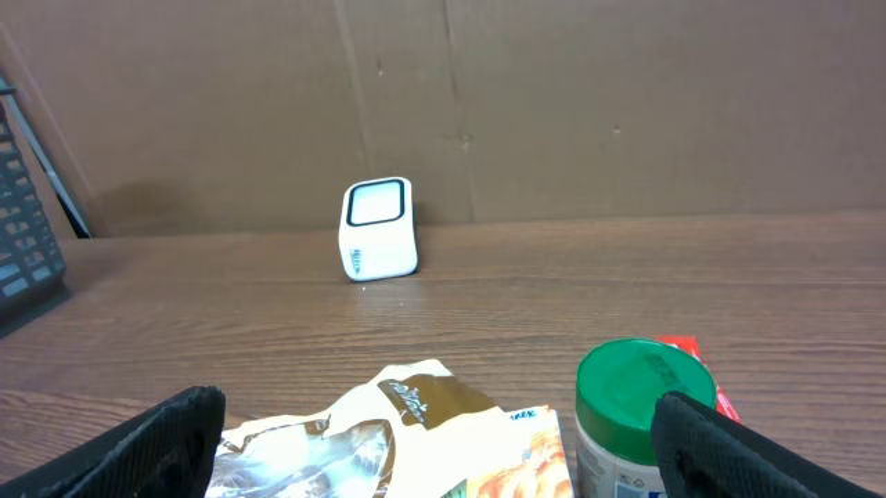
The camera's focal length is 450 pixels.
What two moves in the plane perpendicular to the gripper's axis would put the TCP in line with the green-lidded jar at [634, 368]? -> right: 0.098 m / down: 0.079 m
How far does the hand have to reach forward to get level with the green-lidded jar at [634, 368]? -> about 0.109 m
